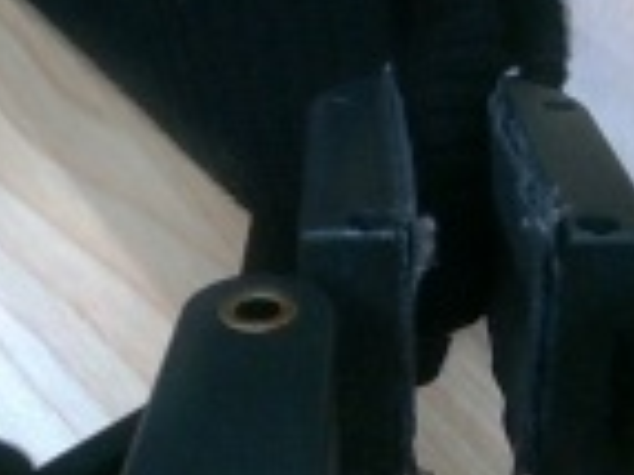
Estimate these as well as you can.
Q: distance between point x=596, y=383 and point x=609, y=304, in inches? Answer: Straight line: 0.3 inches.
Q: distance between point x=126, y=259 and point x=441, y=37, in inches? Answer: Straight line: 3.1 inches.
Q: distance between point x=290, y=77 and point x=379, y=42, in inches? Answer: Straight line: 0.4 inches.
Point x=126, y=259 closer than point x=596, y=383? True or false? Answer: false
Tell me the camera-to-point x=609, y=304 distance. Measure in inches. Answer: Depth: 2.9 inches.
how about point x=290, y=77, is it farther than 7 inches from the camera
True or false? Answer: false
